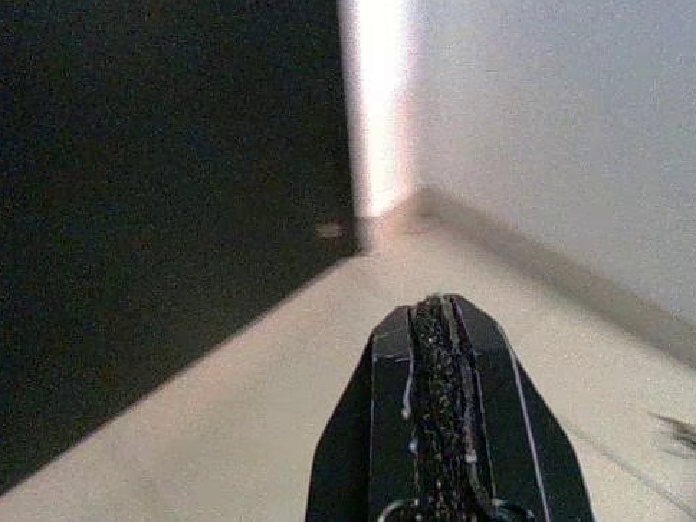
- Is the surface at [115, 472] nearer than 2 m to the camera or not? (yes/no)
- Yes
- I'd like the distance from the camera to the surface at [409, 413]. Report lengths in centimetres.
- Approximately 7.4 cm
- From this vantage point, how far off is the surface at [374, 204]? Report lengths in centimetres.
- Approximately 128.4 cm
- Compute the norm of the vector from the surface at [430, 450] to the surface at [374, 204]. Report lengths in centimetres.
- Approximately 122.4 cm
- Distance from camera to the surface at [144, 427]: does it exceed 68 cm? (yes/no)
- Yes
